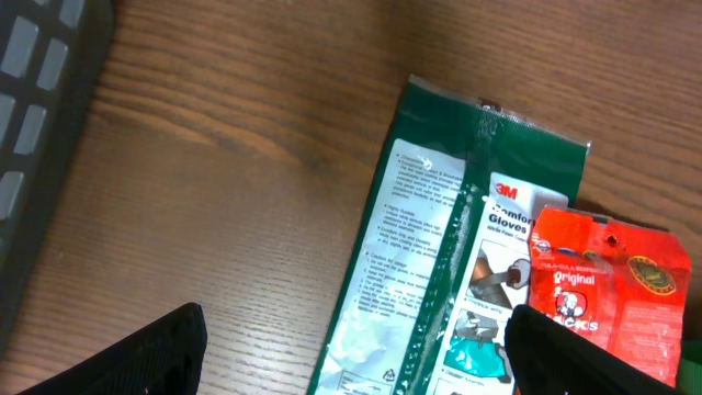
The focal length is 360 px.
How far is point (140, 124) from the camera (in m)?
0.24
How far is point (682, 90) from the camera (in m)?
0.27
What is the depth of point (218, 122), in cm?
24.5
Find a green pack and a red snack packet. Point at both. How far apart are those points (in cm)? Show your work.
Green pack: at (474, 169), depth: about 24.4 cm
Red snack packet: at (610, 264), depth: about 22.7 cm
Offset in the image plane: about 10.4 cm
Depth offset = 24.4 - 22.7 = 1.7 cm
Straight-line distance = sqrt(offset in the image plane^2 + depth offset^2) = sqrt(10.4^2 + 1.7^2) = 10.5 cm
